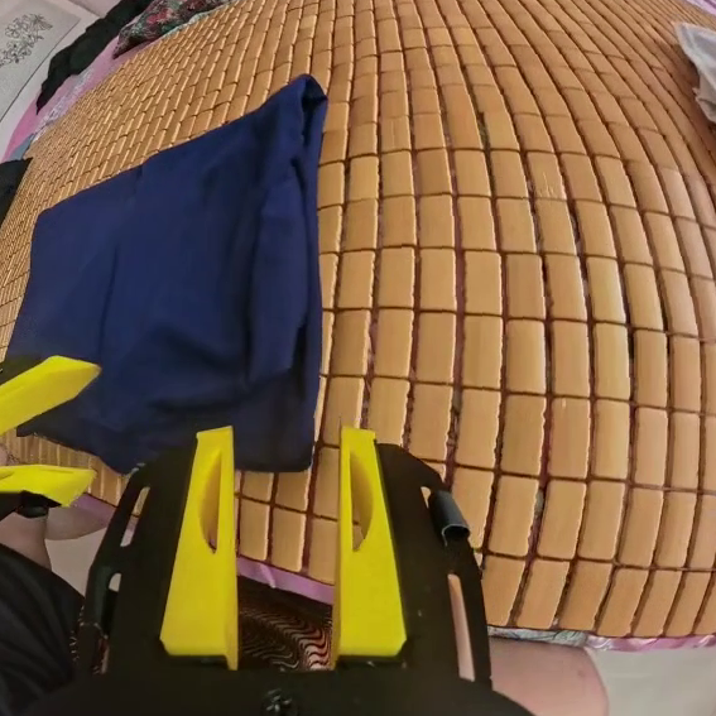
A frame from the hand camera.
1. which is nearer, the point at 71,289 or the point at 274,483
the point at 274,483
2. Estimate depth: the point at 99,288.
30.6 centimeters
3. Which has the larger distance to the camera, the point at 277,313 or the point at 70,440?
the point at 70,440
4. Length of the straight line joining the point at 274,483 and the point at 277,313?
10.5 centimeters
5. Compute the depth of the point at 426,248 in camera coordinates.
22.3 centimeters
